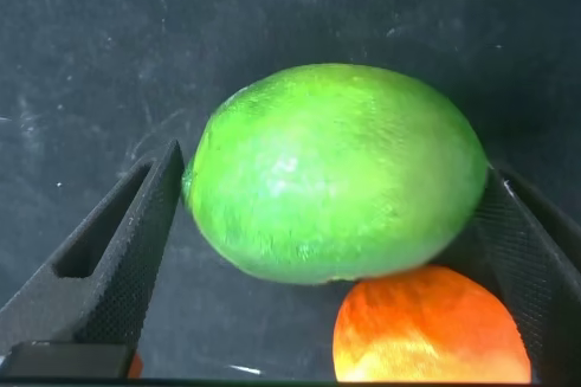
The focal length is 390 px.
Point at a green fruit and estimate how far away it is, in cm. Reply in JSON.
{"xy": [336, 174], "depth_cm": 8.5}
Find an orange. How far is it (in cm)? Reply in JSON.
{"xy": [426, 328], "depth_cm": 13.3}
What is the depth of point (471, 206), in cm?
10.2
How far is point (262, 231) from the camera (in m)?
0.090
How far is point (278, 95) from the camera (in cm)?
9.1
